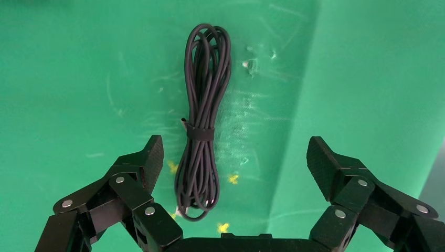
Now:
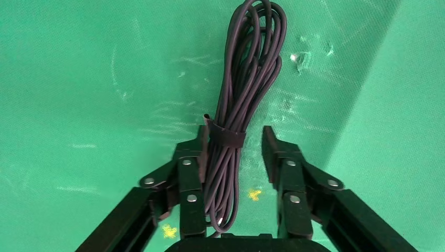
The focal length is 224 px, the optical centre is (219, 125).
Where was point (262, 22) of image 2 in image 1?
[214, 42]
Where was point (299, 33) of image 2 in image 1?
[245, 44]
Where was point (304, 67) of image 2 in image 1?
[254, 71]
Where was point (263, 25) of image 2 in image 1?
[215, 44]
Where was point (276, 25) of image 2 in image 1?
[222, 43]
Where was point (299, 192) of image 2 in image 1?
on the gripper
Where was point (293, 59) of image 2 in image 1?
[245, 65]
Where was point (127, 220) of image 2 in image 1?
on the gripper
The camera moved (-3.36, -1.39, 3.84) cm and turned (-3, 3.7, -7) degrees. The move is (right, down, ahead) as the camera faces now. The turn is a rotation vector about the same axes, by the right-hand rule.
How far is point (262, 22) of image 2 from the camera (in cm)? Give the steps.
In image 1: (214, 42)
Lens distortion: small
Corrected for the turn = (214, 42) rotated by (3, -3.7, 7) degrees = (210, 27)
Parallax in x = 210 - 262 = -52 px
Pixels from centre = 210 - 219 = -9 px
Depth = (focal length · move right - pixels from centre · move ahead) / parallax = (224 · (-3.36) - (-9) · 3.84) / (-52) = (-752.64 - (-34.56)) / (-52) = -718.08 / (-52) = 13.8 cm
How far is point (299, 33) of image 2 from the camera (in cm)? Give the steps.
In image 1: (245, 44)
Lens distortion: small
Corrected for the turn = (245, 44) rotated by (3, -3.7, 7) degrees = (241, 34)
Parallax in x = 241 - 299 = -58 px
Pixels from centre = 241 - 219 = 22 px
Depth = (focal length · move right - pixels from centre · move ahead) / parallax = (224 · (-3.36) - 22 · 3.84) / (-58) = (-752.64 - 84.48) / (-58) = -837.12 / (-58) = 14.4 cm
